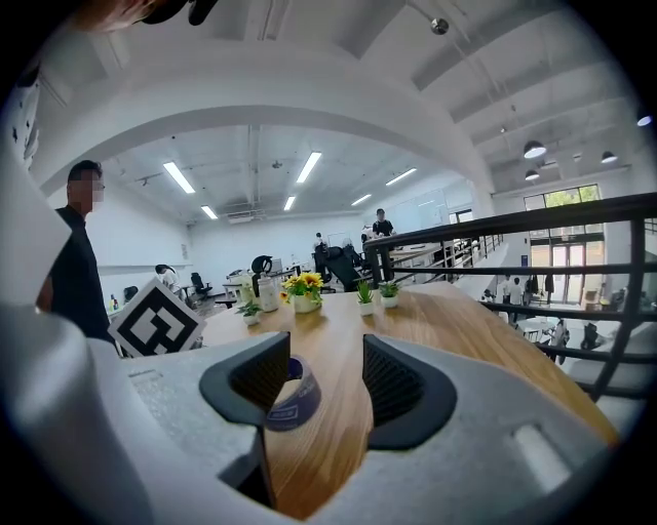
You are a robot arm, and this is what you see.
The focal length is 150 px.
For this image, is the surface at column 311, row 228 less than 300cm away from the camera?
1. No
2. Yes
1. No
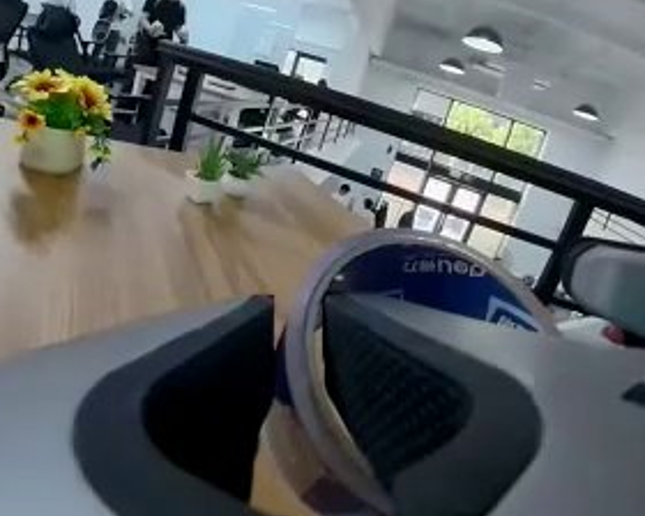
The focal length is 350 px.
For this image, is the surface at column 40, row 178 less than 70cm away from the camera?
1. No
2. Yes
2. Yes
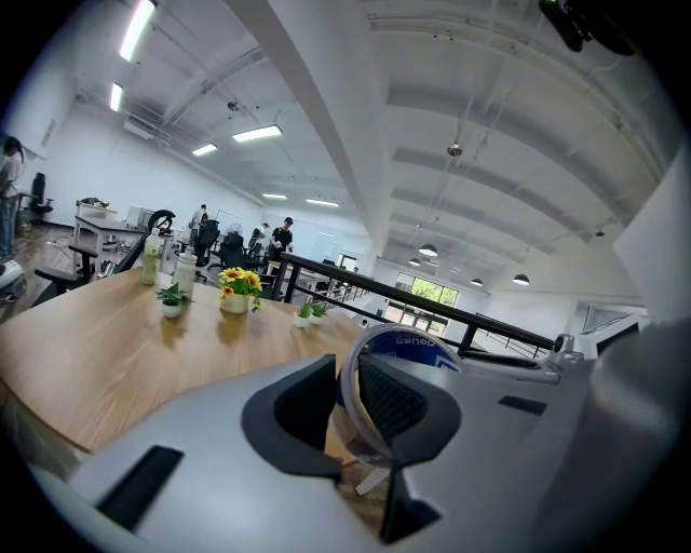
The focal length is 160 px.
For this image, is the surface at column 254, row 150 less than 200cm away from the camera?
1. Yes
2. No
2. No
